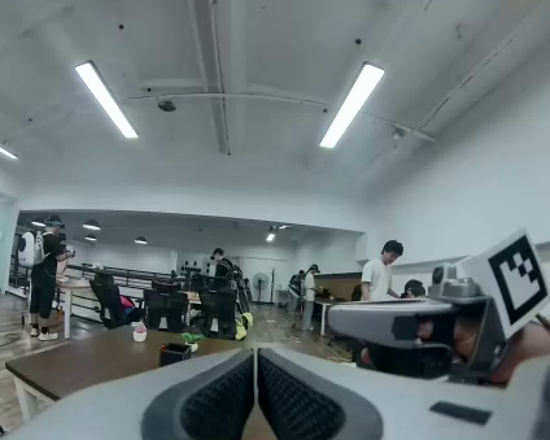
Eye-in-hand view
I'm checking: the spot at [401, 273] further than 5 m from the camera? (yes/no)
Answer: no
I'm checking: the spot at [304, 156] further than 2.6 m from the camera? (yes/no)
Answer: yes
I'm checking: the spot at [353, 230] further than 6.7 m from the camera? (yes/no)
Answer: no
